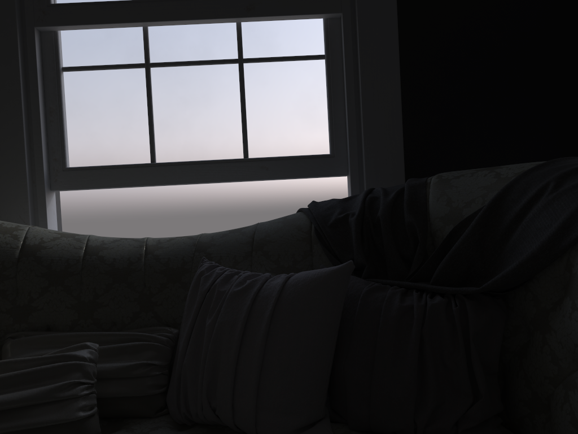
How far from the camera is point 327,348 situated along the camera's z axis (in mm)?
1307

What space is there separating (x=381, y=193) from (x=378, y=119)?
0.64m

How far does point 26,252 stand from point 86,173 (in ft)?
2.19

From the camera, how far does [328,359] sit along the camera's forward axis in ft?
4.29

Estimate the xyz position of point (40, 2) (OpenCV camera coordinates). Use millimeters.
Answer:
(-1093, -988, 2205)

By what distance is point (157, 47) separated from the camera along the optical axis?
230 centimetres

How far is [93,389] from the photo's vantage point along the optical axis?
135cm

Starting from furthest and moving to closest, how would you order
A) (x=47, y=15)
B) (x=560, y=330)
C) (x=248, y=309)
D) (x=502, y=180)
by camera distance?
(x=47, y=15) → (x=502, y=180) → (x=248, y=309) → (x=560, y=330)

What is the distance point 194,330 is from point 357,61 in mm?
1446

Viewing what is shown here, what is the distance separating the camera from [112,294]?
1657 mm

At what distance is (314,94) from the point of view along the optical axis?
232 cm

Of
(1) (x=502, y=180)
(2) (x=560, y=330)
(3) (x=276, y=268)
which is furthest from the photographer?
(3) (x=276, y=268)

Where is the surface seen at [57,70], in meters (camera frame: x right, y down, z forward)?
(-1.05, -0.71, 2.27)

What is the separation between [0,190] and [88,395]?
130 cm

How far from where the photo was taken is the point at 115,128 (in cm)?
230

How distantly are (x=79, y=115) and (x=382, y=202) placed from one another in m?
1.50

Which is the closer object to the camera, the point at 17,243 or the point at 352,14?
the point at 17,243

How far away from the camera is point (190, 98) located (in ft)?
7.57

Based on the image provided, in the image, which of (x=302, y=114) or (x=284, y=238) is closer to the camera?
(x=284, y=238)

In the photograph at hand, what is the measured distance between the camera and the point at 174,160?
2.31 m

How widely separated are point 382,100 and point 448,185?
2.57 feet

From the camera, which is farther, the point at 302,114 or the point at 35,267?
the point at 302,114

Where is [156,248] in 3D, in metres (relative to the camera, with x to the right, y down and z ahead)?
(-0.47, 0.08, 1.78)
